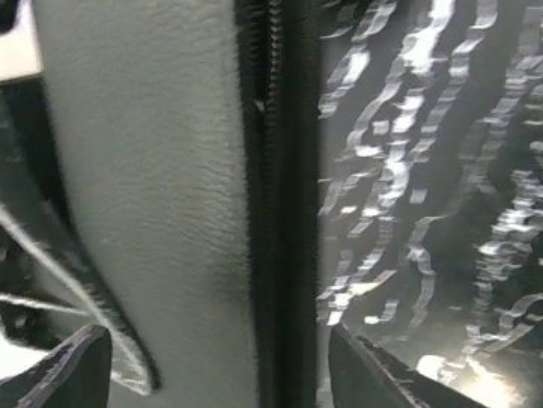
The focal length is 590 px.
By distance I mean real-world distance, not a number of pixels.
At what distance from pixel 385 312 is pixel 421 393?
13.49 inches

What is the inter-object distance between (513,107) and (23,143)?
1.047ft

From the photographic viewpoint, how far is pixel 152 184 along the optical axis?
0.157m

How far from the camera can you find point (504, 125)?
408 millimetres

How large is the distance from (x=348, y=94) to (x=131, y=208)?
36.5 centimetres

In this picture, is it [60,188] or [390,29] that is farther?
[390,29]

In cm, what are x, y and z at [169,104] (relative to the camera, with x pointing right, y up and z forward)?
(-2.5, 2.4, 14.2)

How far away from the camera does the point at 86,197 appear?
19.3 cm

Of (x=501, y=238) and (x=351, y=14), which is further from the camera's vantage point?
(x=351, y=14)

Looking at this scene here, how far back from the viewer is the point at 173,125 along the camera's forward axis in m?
0.143

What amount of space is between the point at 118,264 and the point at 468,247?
27.9 centimetres

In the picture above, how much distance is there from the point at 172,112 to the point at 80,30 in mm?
44

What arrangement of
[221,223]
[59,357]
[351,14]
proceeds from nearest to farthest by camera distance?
[59,357], [221,223], [351,14]

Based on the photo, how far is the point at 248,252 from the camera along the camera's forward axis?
0.138 m

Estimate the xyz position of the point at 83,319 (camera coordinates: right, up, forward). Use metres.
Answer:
(-0.070, -0.043, 0.213)

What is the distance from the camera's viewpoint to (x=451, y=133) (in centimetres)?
43.3

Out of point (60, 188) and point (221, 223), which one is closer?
point (221, 223)

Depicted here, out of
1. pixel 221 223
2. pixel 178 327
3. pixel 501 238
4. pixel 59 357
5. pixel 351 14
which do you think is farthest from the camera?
pixel 351 14

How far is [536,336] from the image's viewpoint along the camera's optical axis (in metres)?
0.358

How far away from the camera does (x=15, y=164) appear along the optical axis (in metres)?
0.210

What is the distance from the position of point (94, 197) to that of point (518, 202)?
29.3 cm

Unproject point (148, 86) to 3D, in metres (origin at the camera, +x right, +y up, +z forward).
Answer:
(-0.030, 0.029, 0.146)

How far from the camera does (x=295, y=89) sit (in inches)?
5.10
